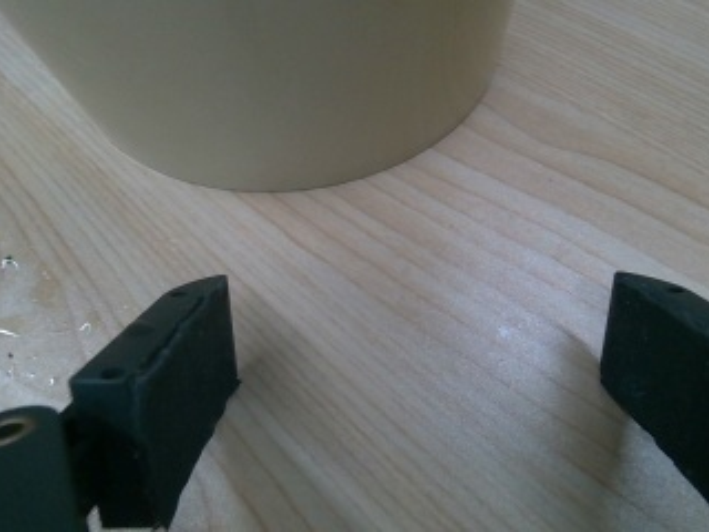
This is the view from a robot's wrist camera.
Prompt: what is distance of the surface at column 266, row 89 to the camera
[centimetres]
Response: 9.4 centimetres

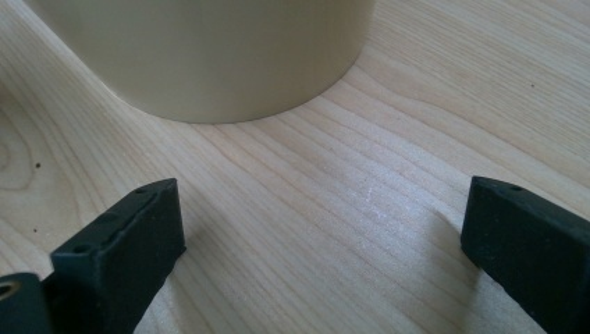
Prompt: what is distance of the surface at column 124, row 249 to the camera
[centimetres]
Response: 5.7 centimetres

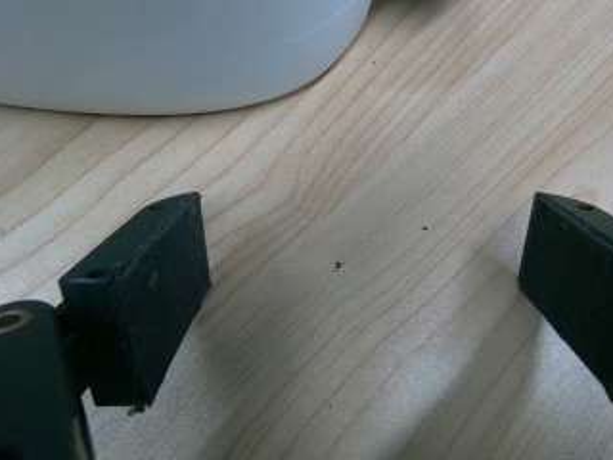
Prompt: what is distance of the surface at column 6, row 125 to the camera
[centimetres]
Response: 12.8 centimetres

